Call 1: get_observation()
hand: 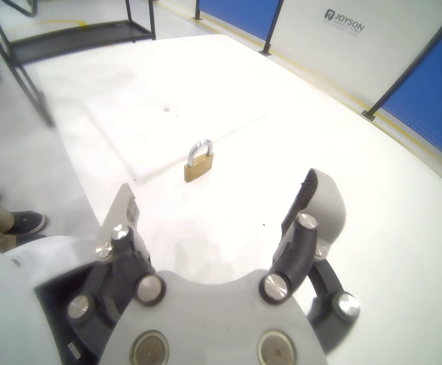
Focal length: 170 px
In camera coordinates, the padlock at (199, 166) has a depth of 22 cm.
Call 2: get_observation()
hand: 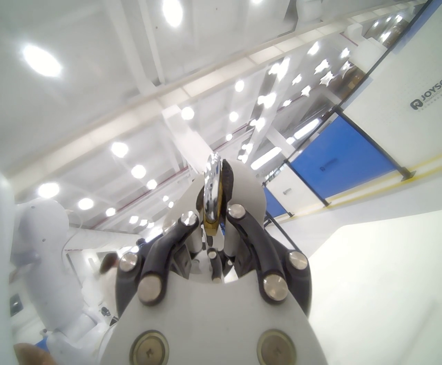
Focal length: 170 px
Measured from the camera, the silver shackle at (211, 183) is 14 cm away.
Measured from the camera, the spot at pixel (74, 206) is 495 cm away.
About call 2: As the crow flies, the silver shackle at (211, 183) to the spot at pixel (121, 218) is 774 cm.
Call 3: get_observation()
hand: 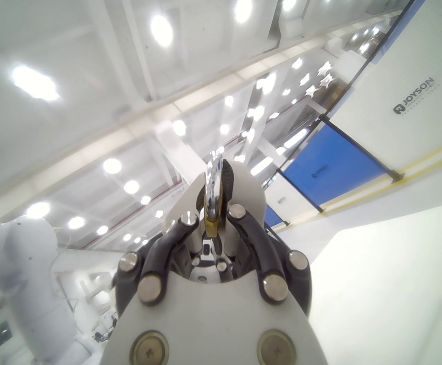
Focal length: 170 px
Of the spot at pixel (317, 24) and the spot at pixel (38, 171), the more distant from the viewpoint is the spot at pixel (317, 24).
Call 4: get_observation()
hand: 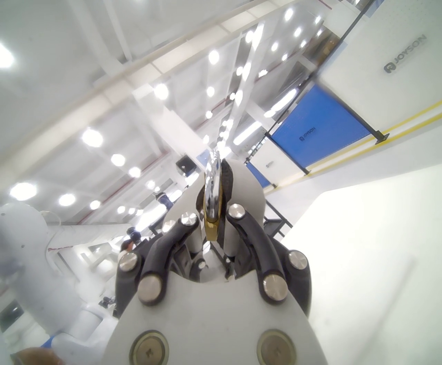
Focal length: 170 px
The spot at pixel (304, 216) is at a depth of 63 cm.
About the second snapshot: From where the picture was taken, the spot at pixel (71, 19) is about 238 cm away.
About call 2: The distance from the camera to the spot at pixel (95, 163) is 432 cm.
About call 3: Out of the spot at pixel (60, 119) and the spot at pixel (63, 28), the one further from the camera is the spot at pixel (60, 119).
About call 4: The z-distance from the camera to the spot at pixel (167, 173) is 664 cm.
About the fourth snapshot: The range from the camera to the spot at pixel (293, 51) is 651 cm.
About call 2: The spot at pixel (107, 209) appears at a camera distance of 602 cm.
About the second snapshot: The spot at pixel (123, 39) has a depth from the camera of 305 cm.
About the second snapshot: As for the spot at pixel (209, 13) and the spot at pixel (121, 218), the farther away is the spot at pixel (121, 218).
